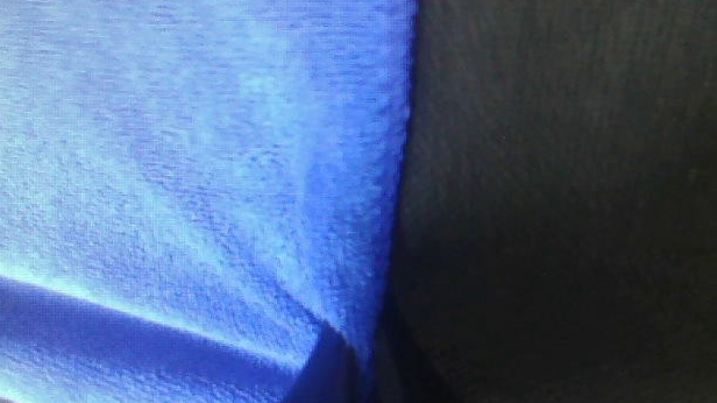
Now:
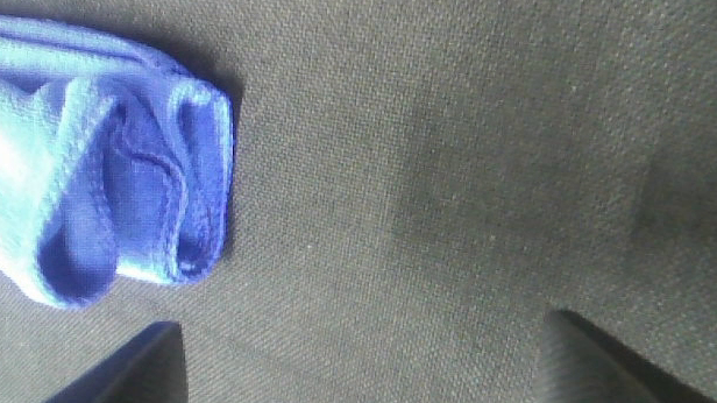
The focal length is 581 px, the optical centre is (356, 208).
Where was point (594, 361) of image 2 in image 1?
on the gripper
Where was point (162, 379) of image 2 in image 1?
on the gripper
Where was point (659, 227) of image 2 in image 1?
out of view
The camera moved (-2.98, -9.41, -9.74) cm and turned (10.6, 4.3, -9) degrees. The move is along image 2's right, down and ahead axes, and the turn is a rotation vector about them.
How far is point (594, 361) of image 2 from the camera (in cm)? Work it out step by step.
In image 1: it moves with the camera, so can't triangulate
Depth ≈ 9.6 cm
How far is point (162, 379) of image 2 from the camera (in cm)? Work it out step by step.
In image 1: it moves with the camera, so can't triangulate
Depth ≈ 10.6 cm
